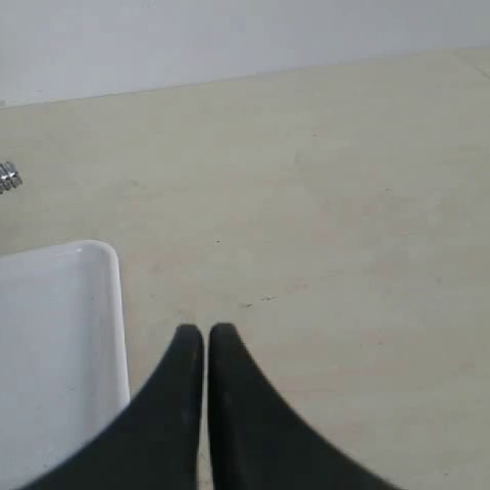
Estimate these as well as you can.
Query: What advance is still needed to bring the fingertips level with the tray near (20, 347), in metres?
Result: ~0.188 m
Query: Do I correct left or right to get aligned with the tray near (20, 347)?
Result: left
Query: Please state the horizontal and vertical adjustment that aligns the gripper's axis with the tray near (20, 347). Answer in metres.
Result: left by 0.125 m, down by 0.123 m
